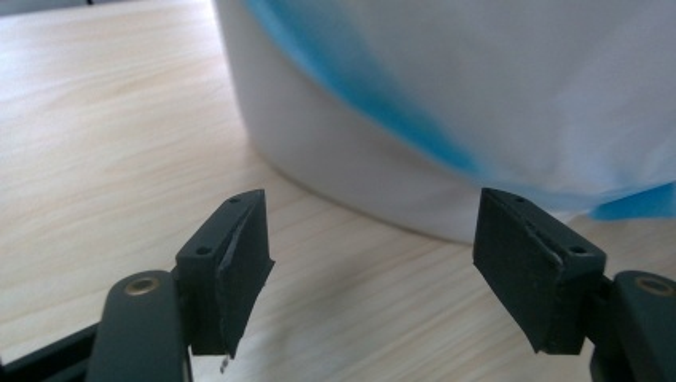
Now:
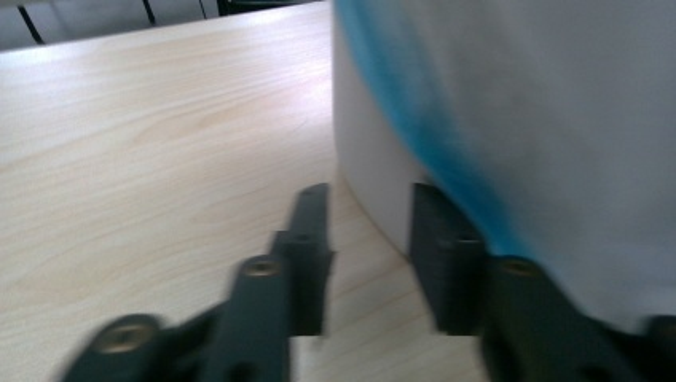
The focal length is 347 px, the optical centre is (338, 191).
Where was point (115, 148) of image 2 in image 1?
[31, 112]
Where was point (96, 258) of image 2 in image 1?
[5, 206]
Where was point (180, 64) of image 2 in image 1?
[104, 39]
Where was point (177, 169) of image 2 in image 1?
[94, 128]
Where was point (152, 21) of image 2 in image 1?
hidden
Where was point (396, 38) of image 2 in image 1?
out of view
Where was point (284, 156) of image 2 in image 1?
[199, 115]
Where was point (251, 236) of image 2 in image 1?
[161, 181]
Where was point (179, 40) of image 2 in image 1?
[103, 18]
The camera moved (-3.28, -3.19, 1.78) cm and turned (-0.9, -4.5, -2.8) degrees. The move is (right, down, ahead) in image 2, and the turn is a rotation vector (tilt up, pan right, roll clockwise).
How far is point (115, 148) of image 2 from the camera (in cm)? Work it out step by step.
Same point in image 1: (31, 112)
Lens distortion: small
Corrected for the turn = (31, 112) rotated by (0.9, 4.5, 2.8) degrees = (79, 98)
Shift in y = 98 − 148 = -50 px
Pixels from centre = 98 − 191 = -93 px
Depth = (focal length × move down − pixels from centre × move ahead) / shift = (347 × (-3.19) − (-93) × 1.78) / (-50) = (-1106.93 − (-165.54)) / (-50) = -941.39 / (-50) = 18.8 cm
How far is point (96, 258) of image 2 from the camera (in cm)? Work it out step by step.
Same point in image 1: (5, 206)
Lens distortion: small
Corrected for the turn = (5, 206) rotated by (0.9, 4.5, 2.8) degrees = (54, 185)
Shift in y = 185 − 258 = -73 px
Pixels from centre = 185 − 191 = -6 px
Depth = (focal length × move down − pixels from centre × move ahead) / shift = (347 × (-3.19) − (-6) × 1.78) / (-73) = (-1106.93 − (-10.68)) / (-73) = -1096.25 / (-73) = 15.0 cm
